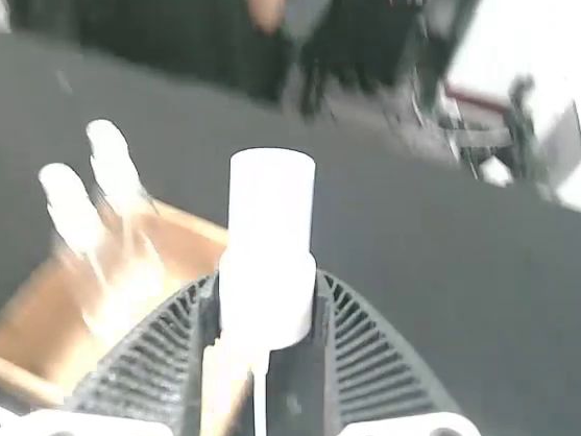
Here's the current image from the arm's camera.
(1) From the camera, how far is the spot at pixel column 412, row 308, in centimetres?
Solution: 38.9 centimetres.
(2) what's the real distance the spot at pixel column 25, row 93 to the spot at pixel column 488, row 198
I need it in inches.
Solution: approx 19.4 inches
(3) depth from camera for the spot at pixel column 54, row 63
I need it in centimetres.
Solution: The depth is 53.7 centimetres.
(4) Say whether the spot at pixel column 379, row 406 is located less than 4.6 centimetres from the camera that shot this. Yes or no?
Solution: no
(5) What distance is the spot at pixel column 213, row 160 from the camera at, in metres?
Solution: About 0.465 metres.
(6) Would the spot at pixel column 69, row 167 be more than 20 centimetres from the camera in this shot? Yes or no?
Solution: yes
